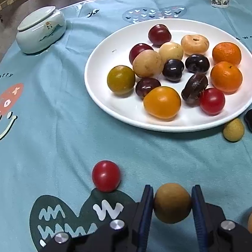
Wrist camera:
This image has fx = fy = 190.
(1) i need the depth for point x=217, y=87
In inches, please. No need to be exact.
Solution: About 9 inches.
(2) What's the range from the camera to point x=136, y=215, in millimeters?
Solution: About 85 millimeters.
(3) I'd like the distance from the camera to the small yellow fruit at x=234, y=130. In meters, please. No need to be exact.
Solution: About 0.18 meters.
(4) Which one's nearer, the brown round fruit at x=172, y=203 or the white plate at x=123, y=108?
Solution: The brown round fruit.
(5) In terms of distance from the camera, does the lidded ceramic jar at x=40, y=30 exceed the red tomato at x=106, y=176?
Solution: Yes.
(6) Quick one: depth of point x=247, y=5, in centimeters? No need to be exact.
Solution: About 41 centimeters.
